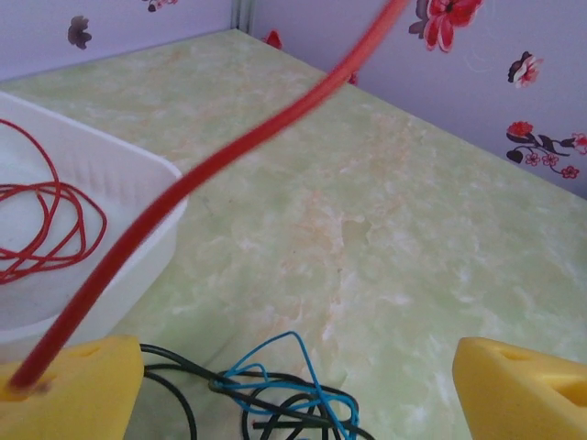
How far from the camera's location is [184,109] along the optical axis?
17.35 inches

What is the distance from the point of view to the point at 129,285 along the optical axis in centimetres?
21.5

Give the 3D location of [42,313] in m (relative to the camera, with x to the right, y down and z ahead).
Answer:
(-0.164, 0.062, 0.234)

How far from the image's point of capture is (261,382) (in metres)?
0.234

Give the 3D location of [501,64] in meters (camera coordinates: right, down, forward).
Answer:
(0.295, -0.220, 0.506)

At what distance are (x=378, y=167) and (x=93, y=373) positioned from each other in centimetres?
39.6

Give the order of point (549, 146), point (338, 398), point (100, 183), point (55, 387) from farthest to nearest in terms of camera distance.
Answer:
point (549, 146) → point (100, 183) → point (338, 398) → point (55, 387)

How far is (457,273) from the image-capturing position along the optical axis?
13.13 inches

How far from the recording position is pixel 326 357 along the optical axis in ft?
0.836

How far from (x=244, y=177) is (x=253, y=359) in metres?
0.191

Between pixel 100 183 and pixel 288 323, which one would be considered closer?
pixel 288 323

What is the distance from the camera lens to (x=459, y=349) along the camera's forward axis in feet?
0.303

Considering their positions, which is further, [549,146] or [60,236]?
[549,146]

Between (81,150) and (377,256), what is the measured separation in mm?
269

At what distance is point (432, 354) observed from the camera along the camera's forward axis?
0.271 m

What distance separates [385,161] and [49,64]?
460 millimetres

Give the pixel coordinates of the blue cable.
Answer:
(292, 353)

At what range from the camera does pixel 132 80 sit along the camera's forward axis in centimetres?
46.6
